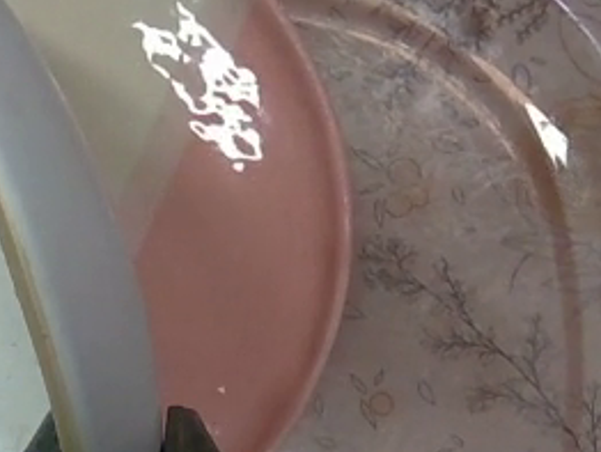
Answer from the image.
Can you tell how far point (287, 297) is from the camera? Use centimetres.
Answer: Around 25.0 cm
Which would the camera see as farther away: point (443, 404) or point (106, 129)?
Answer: Point (443, 404)
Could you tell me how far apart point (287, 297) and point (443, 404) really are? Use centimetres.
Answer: Around 7.2 cm
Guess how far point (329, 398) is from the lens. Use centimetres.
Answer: Around 29.0 cm
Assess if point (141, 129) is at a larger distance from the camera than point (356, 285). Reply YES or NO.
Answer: NO
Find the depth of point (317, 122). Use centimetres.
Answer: Around 24.5 cm
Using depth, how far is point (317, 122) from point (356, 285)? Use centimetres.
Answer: Around 6.4 cm
